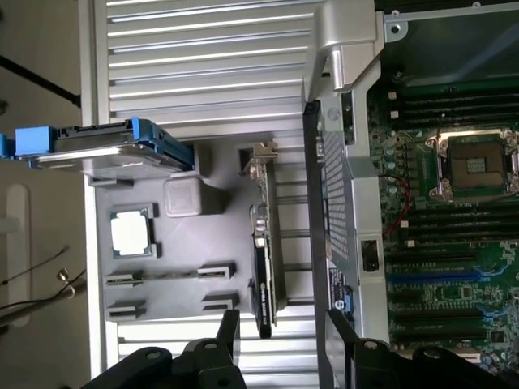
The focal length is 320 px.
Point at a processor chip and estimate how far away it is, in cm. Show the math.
Location: (476, 164)
Endpoints: (448, 166), (504, 163)
Apparent size = √((504 − 448)² + (166 − 163)²) = 56 px
Physical size ≈ 5.7 cm
Depth = focal length × physical size ÷ apparent size = 320 × 5.7 ÷ 56 = 32.6 cm
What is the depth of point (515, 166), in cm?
33.0
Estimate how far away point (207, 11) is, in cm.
39.2
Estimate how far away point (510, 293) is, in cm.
33.2
